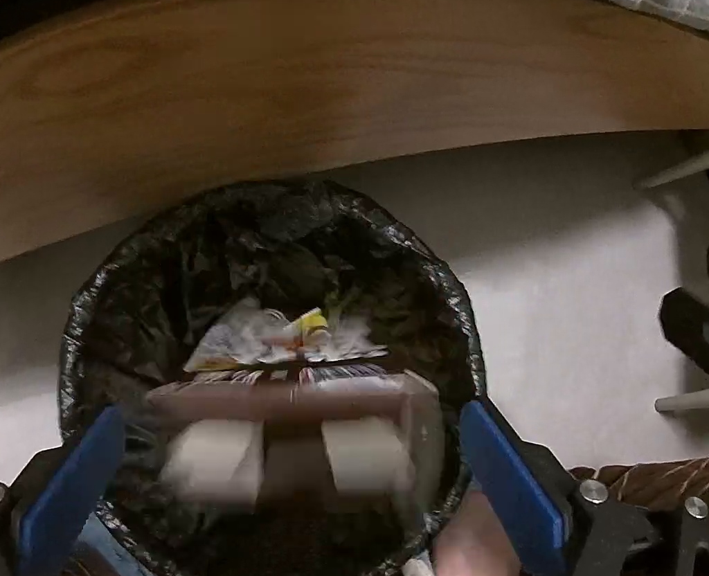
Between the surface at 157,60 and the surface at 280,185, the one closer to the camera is the surface at 157,60.
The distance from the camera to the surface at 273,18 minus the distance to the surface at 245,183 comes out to -12.2 centimeters.
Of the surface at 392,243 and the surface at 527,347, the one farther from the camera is the surface at 527,347.
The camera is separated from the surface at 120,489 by 22.8 centimeters.
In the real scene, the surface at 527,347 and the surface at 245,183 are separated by 47.4 centimeters, point to point.
